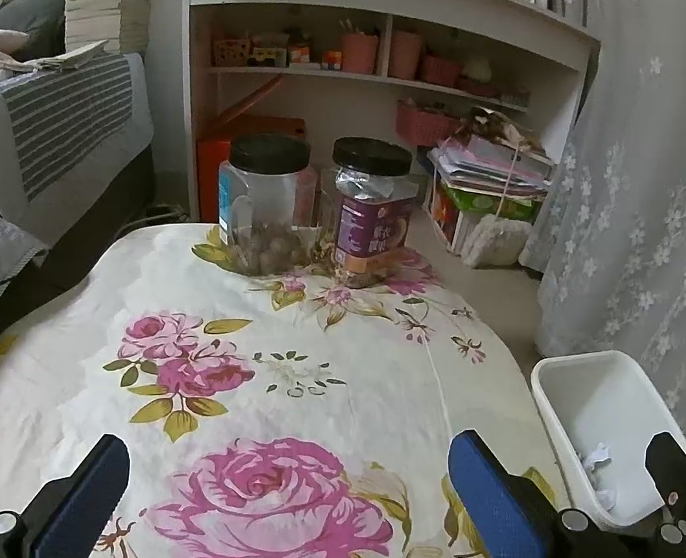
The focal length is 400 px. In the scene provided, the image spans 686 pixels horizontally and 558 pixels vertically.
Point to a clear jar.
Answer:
[267, 204]

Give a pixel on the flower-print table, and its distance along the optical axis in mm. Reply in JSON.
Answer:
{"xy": [272, 392], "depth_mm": 349}

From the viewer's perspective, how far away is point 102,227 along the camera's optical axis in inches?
32.11

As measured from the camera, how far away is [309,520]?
0.254 meters

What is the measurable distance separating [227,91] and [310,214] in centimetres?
89.4

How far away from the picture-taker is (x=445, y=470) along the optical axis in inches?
12.01

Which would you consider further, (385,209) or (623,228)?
(623,228)

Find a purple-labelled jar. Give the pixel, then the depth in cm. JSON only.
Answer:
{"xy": [372, 204], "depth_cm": 44.0}

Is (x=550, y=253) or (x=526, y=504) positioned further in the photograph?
(x=550, y=253)

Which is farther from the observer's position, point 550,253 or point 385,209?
point 550,253

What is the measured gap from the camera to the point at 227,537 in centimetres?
23.1

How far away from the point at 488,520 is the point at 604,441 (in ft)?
1.888

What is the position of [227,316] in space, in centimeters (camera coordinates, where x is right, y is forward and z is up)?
(-12.5, 41.9, -4.0)

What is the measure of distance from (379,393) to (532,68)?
1182 mm

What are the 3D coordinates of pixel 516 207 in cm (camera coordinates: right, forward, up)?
(47.6, 100.9, 20.4)

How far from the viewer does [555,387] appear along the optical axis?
17.97 inches

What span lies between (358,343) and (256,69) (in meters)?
0.896

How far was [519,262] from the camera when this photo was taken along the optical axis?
1.140 meters

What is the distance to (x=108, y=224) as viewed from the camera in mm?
846

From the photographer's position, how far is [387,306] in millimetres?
471
